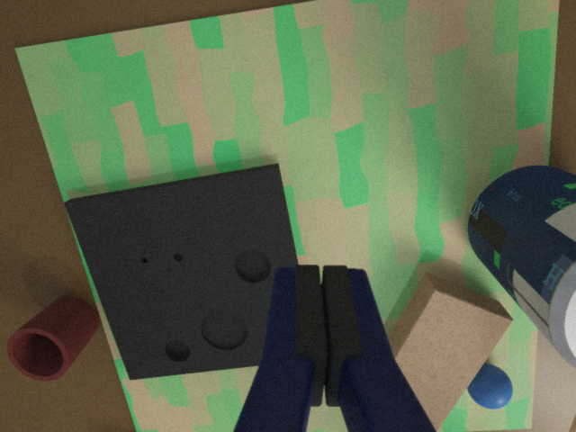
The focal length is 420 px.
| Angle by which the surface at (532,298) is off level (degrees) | 90 deg |
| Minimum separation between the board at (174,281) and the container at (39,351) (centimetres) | 1.2 cm |
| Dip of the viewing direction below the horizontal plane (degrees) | 70 deg |
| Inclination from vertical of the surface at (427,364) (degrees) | 90 deg |
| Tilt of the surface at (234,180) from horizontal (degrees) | 0 deg |
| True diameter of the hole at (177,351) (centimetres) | 1.9 cm |
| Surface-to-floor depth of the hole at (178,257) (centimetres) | 0.4 cm |
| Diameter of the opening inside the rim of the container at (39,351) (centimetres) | 3.4 cm |
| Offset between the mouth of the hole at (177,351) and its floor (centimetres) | 0.7 cm |
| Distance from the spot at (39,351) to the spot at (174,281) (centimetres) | 11.0 cm |
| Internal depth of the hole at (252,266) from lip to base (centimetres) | 0.6 cm |
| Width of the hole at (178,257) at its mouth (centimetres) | 0.6 cm |
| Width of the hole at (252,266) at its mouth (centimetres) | 2.5 cm |
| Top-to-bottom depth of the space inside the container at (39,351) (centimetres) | 3.9 cm |
